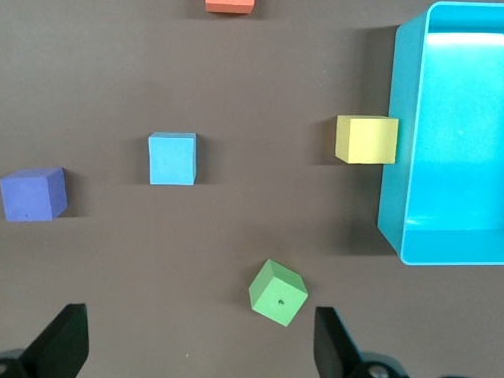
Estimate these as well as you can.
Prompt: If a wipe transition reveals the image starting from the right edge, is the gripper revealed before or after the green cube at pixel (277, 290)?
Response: after

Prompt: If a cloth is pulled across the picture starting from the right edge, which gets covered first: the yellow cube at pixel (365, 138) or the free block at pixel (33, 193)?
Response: the yellow cube

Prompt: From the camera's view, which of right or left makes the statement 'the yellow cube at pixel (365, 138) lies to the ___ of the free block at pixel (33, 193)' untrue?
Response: left

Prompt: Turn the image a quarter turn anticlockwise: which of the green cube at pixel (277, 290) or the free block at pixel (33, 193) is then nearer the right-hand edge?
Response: the green cube

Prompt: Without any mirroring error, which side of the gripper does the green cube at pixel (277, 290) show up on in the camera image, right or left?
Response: right

